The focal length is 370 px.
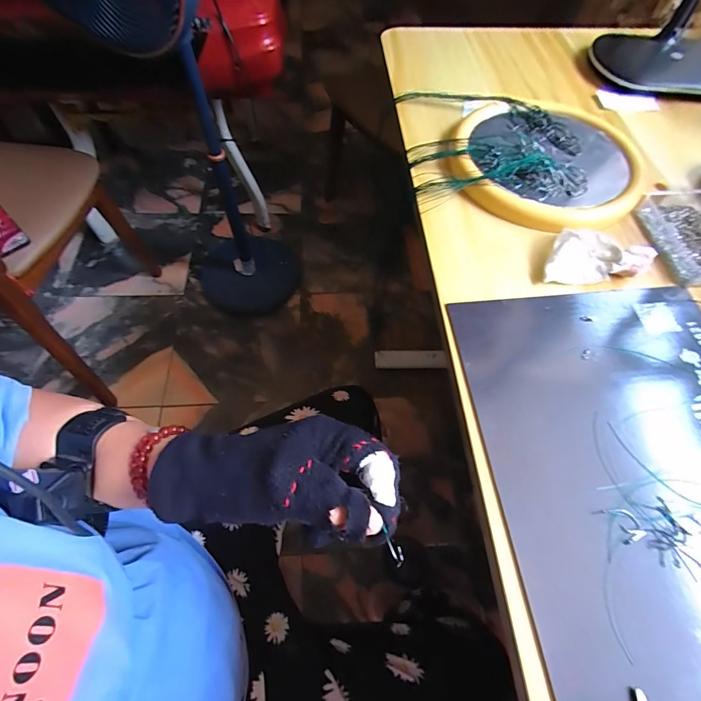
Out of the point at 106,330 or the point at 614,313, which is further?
the point at 106,330

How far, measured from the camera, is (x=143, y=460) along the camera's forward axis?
0.25m

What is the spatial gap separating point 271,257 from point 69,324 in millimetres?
686

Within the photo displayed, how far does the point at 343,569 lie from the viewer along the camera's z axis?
2.978 feet

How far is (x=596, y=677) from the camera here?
188 millimetres

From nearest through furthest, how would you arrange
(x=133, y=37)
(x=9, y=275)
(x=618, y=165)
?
(x=618, y=165) < (x=133, y=37) < (x=9, y=275)

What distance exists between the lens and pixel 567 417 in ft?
0.82

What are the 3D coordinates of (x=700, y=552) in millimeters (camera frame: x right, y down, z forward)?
(200, 115, 212)

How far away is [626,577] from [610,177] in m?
0.33

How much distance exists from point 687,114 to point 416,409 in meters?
0.83

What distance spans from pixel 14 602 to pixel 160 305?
119.3 cm

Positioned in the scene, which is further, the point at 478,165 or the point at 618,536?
the point at 478,165

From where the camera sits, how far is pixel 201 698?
1.007 feet

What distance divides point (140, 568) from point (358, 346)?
0.91 m

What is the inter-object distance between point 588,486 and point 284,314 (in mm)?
1096

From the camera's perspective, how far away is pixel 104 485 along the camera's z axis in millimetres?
262

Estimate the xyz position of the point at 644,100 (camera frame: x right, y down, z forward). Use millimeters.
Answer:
(347, -294, 438)

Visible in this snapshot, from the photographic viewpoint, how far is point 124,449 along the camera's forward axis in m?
0.26

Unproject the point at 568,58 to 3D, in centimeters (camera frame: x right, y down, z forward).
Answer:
(28.3, -37.9, 48.2)

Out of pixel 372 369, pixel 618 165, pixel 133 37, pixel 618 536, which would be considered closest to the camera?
pixel 618 536

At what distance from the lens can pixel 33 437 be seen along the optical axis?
10.73 inches

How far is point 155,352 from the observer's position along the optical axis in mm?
1158

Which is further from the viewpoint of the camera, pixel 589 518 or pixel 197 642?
pixel 197 642
